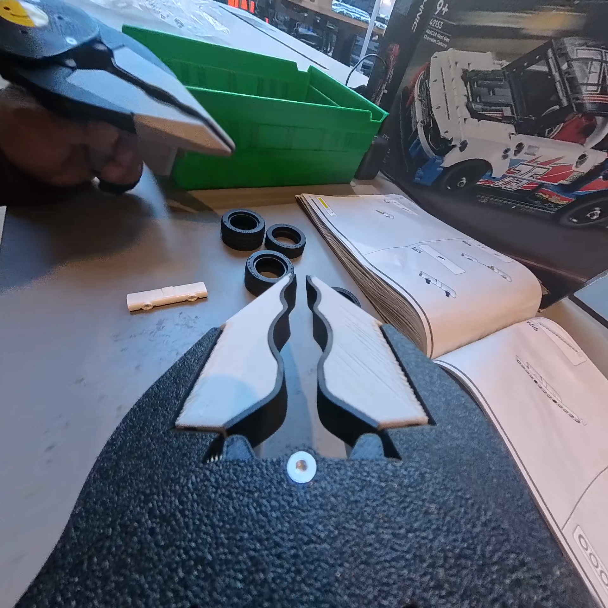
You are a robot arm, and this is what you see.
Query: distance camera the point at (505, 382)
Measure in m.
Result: 0.201 m
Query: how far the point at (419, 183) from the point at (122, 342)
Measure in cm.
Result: 45.7 cm
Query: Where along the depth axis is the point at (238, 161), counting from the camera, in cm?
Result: 30.2 cm
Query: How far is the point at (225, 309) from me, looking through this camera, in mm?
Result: 212 mm
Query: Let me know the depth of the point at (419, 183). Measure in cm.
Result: 42.0 cm
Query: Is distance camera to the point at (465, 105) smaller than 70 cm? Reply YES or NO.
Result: YES
